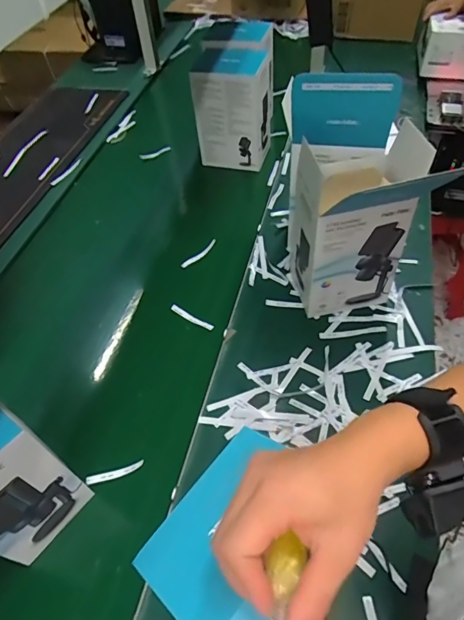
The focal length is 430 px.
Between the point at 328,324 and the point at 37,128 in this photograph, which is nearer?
the point at 328,324

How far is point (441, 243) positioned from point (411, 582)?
4.437 feet

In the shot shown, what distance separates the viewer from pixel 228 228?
1252 mm

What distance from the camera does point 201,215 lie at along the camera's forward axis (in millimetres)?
1260

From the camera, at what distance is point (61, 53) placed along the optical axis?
2.180m

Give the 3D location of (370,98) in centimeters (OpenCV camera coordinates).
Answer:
(19.0, -28.8, 59.2)

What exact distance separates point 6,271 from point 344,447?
0.836 metres

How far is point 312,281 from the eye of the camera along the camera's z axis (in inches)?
27.73

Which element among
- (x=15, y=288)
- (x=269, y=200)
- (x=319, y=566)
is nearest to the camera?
(x=319, y=566)

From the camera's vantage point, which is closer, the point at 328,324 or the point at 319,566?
the point at 319,566

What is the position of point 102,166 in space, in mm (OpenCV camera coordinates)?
(-341, -377, 1143)

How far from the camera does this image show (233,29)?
1.002 metres

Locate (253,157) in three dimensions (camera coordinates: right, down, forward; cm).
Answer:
(5.0, -36.4, 103.4)

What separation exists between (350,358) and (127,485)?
0.436 meters

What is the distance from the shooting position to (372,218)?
0.616 m

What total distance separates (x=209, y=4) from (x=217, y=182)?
98.4cm

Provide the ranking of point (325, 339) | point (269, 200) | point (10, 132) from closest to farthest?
1. point (325, 339)
2. point (269, 200)
3. point (10, 132)

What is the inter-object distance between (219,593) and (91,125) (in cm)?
123.9

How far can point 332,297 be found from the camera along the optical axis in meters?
0.736

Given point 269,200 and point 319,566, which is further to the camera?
point 269,200

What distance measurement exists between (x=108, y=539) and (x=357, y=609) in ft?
1.284

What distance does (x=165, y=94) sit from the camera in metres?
1.522

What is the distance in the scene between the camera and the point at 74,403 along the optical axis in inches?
33.78
